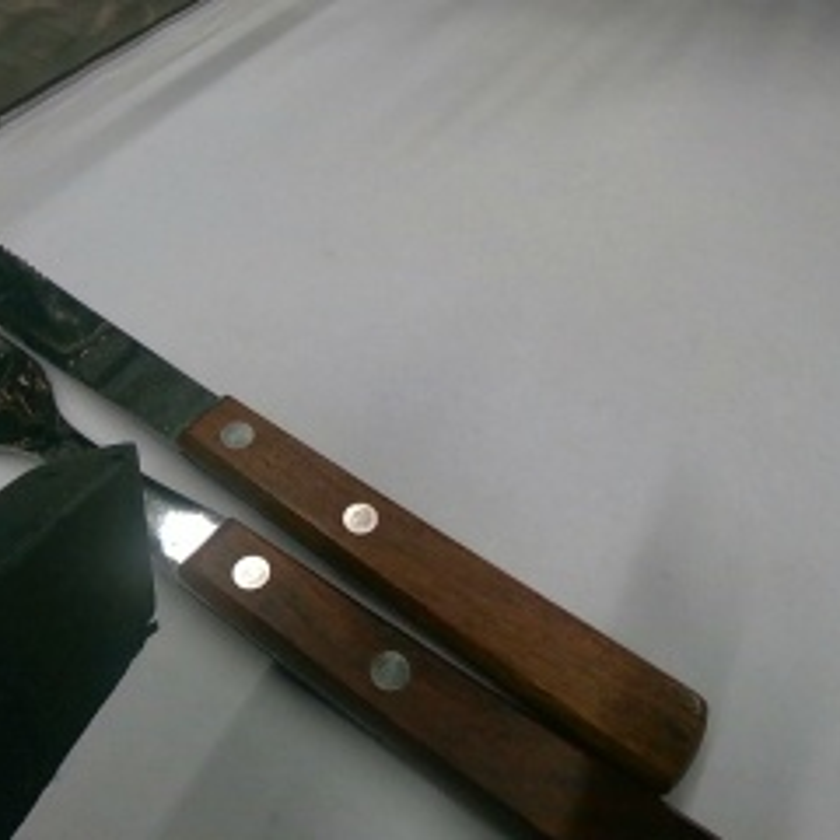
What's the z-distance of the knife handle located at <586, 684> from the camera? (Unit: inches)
4.4 inches
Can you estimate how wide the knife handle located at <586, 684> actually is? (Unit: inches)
0.5 inches
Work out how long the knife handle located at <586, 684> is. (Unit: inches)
3.8 inches
